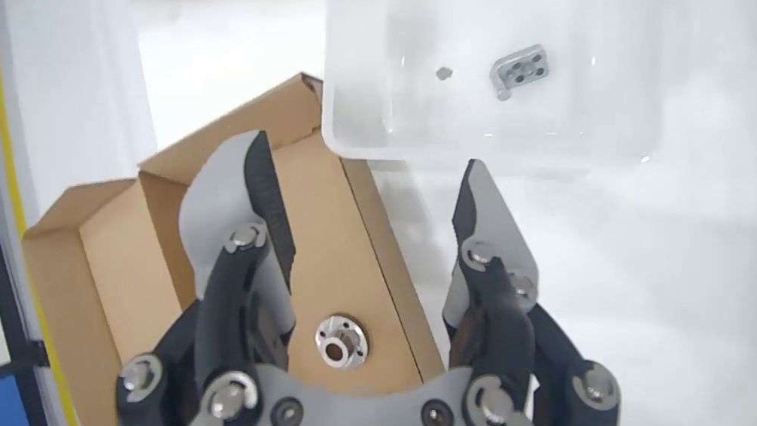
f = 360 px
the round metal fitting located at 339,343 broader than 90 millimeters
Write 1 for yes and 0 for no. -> 0
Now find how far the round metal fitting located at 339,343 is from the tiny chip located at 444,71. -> 262 millimeters.
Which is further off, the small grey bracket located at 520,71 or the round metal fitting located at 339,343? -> The round metal fitting.
